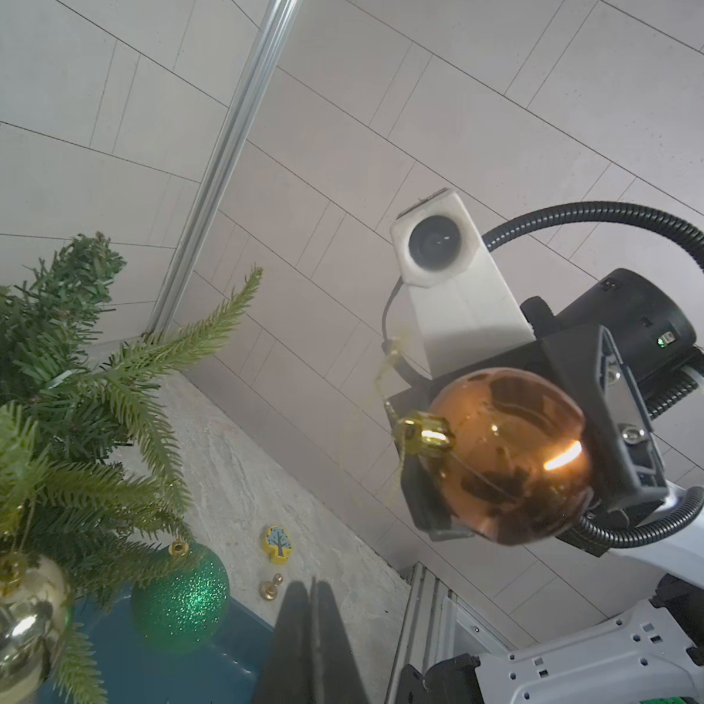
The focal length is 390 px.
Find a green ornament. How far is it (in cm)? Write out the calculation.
Position in the image: (178, 605)
Edge pixels: (165, 576), (209, 638)
Size in pixels = √((209 - 165)² + (638 - 576)²) = 76 px
Actual size ≈ 4.3 cm
Distance = focal length · actual size / size in pixels = 390 · 4.3 / 76 = 22.1 cm
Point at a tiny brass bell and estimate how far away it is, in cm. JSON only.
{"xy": [268, 588], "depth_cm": 54.7}
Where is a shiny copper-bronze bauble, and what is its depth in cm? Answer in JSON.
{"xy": [510, 475], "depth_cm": 10.8}
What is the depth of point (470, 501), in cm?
11.3
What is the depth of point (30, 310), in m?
0.179
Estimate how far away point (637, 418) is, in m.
0.153
